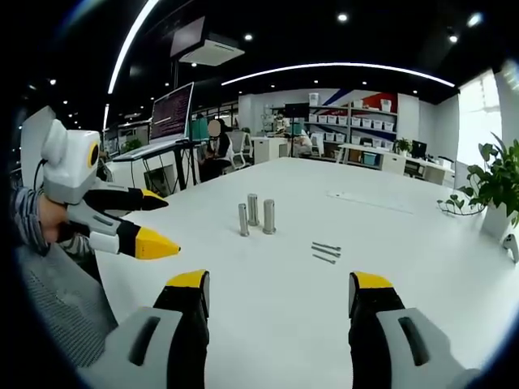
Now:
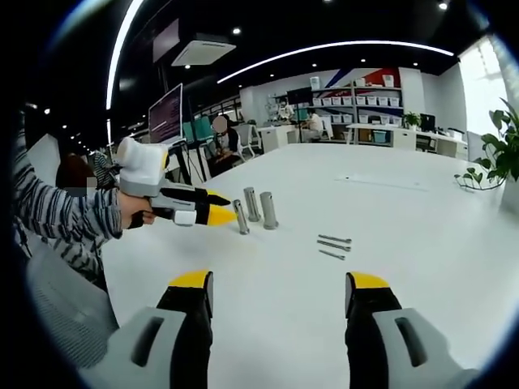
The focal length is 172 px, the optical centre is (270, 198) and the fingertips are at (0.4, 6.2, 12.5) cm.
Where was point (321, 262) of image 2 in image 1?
[315, 267]
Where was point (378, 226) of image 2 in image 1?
[364, 239]
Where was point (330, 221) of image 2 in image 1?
[322, 231]
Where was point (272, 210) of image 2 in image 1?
[272, 216]
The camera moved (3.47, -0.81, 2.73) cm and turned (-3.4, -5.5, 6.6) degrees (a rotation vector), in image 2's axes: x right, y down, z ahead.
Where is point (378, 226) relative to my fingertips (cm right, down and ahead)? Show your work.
Same point in image 1: (364, 239)
Lens distortion: noticeable, but triangulation still works here
Corrected for the turn = (364, 239) rotated by (3.4, 5.5, -6.6) degrees = (389, 218)
Shift in x = 389 - 378 = 11 px
Pixels from centre = 389 - 270 = 119 px
Depth = (focal length * move right - pixels from centre * move ahead) / shift = (172 * 3.47 - 119 * 2.73) / 11 = (596.84 - 324.87) / 11 = 271.97 / 11 = 24.7 cm
Right of the camera ~ 18.3 cm
Down from the camera ~ 4.8 cm
From the fingertips = (right, down, depth) - fingertips = (18.3, 4.8, 24.7) - (0.4, 6.2, 12.5) = (17.9, -1.4, 12.2) cm
If I closed now, would that point be between the fingertips? no
